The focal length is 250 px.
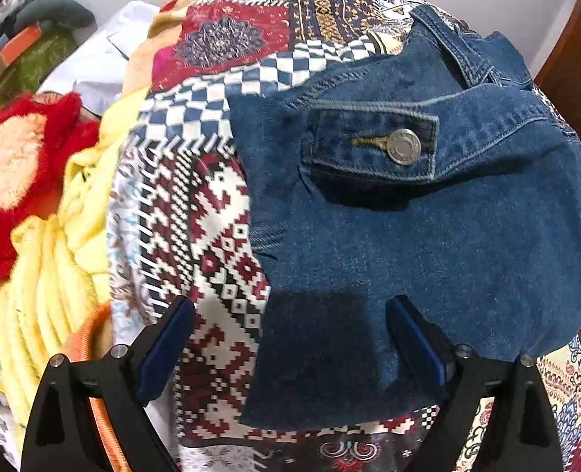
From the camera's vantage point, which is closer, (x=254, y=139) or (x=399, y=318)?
(x=399, y=318)

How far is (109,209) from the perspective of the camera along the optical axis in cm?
13.9

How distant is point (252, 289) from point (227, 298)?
1.8 cm

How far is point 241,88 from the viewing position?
0.180 meters

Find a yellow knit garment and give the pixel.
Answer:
(56,269)

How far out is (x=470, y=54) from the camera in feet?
0.484

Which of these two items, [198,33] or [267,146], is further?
[198,33]

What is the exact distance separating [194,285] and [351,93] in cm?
17.8

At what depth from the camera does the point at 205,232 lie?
0.514 ft

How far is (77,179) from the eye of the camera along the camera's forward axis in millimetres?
204

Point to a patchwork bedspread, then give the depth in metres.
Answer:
(208,227), 0.159 metres

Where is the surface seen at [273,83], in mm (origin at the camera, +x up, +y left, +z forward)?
(126, 15, 182)

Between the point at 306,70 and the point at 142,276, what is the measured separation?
0.209 m

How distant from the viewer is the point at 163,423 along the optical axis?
11.9 centimetres

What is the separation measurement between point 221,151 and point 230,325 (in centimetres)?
12.0

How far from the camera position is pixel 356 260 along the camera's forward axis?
130mm

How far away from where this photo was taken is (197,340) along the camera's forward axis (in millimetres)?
143

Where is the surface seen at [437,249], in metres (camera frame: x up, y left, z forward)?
(-0.008, -0.081, 0.123)

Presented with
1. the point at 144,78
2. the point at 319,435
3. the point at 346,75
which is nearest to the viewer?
the point at 319,435

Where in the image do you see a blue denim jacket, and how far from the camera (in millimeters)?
(435, 232), 126 millimeters
